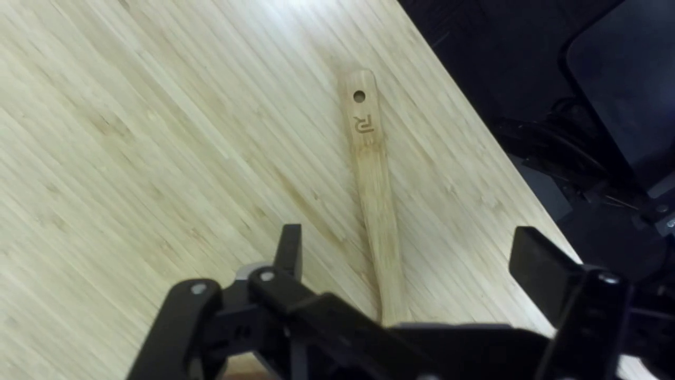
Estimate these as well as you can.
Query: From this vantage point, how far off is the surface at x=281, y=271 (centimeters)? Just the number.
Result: 12
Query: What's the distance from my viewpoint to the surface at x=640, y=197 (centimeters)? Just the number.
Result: 38
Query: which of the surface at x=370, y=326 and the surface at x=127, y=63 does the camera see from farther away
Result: surface at x=127, y=63
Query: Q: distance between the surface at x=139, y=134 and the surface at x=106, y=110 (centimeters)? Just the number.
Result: 3
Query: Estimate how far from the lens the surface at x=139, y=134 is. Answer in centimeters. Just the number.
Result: 27
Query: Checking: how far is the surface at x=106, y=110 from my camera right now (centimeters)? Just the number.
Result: 26
